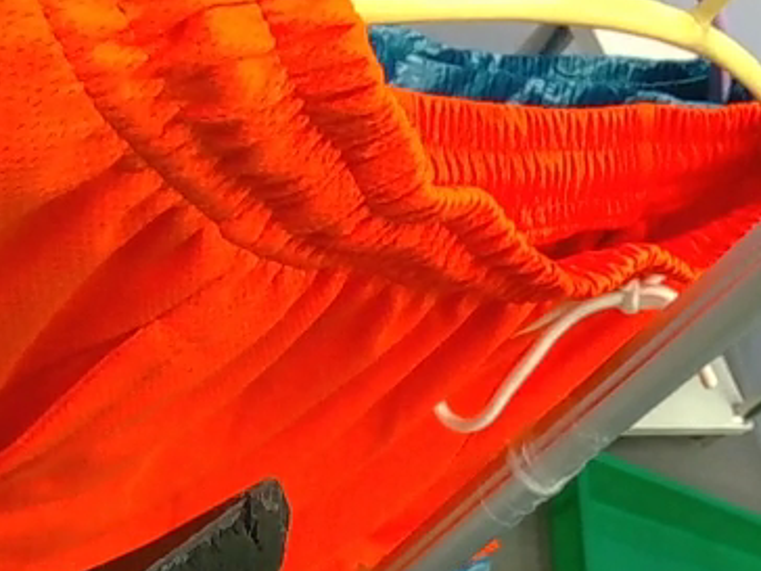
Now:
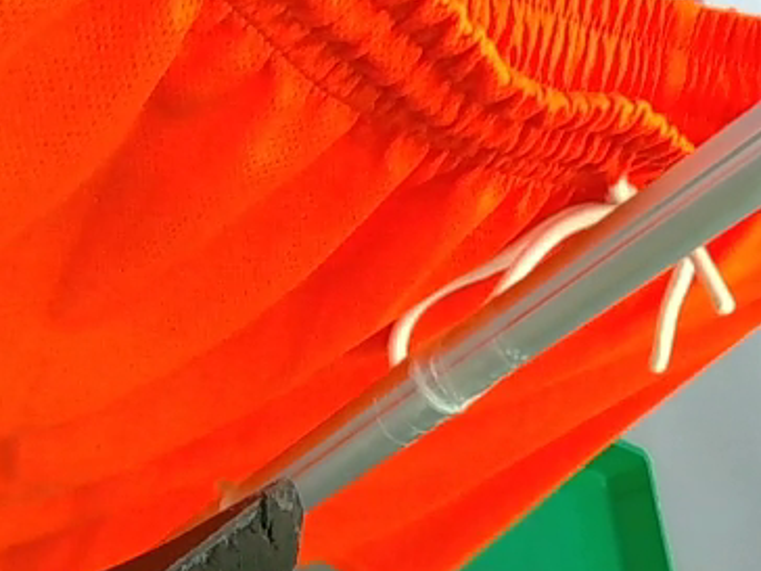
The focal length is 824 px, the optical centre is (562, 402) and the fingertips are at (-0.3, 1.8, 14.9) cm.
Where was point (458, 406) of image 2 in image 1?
[552, 488]
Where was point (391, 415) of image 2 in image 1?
[493, 498]
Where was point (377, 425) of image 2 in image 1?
[482, 508]
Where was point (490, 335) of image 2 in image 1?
[571, 421]
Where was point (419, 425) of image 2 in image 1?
[518, 506]
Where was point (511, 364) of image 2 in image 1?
[594, 447]
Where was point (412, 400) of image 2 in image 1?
[510, 484]
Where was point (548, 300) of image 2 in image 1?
[619, 386]
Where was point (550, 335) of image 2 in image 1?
[628, 417]
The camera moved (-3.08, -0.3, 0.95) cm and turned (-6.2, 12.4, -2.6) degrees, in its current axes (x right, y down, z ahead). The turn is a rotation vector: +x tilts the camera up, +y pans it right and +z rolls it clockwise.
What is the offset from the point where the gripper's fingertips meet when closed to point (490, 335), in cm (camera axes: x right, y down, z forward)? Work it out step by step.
In image 1: (571, 421)
Lens distortion: small
With the camera's turn undone = (571, 421) rotated by (6.2, -12.4, 2.6) degrees = (391, 327)
Shift in x = 391 - 490 = -99 px
Pixels from centre = 391 - 562 = -171 px
Depth = (focal length × move right - pixels from centre × move ahead) / shift = (824 × (-3.08) - (-171) × 0.95) / (-99) = (-2537.92 - (-162.45)) / (-99) = -2375.47 / (-99) = 24.0 cm
Right of the camera = (x - centre x) × depth / focal length = (490 - 562) × 24.0 / 824 = -2.1 cm
Down from the camera = (y - centre y) × depth / focal length = (335 - 402) × 24.0 / 824 = -2.0 cm
Offset = (right, down, depth) - fingertips = (-2.1, -2.0, 24.0) - (-0.3, 1.8, 14.9) = (-1.8, -3.8, 9.1) cm
Between the fingers? no
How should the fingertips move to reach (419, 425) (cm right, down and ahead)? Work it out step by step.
In image 1: (518, 506)
Lens distortion: small
With the camera's turn undone = (518, 506) rotated by (6.2, -12.4, 2.6) degrees = (332, 412)
Shift in x = 332 - 419 = -87 px
Pixels from centre = 332 - 562 = -230 px
Depth = (focal length × move right - pixels from centre × move ahead) / shift = (824 × (-3.08) - (-230) × 0.95) / (-87) = (-2537.92 - (-218.5)) / (-87) = -2319.42 / (-87) = 26.7 cm
Right of the camera = (x - centre x) × depth / focal length = (419 - 562) × 26.7 / 824 = -4.6 cm
Down from the camera = (y - centre y) × depth / focal length = (425 - 402) × 26.7 / 824 = 0.7 cm
Offset = (right, down, depth) - fingertips = (-4.6, 0.7, 26.7) - (-0.3, 1.8, 14.9) = (-4.3, -1.1, 11.8) cm
Between the fingers? no
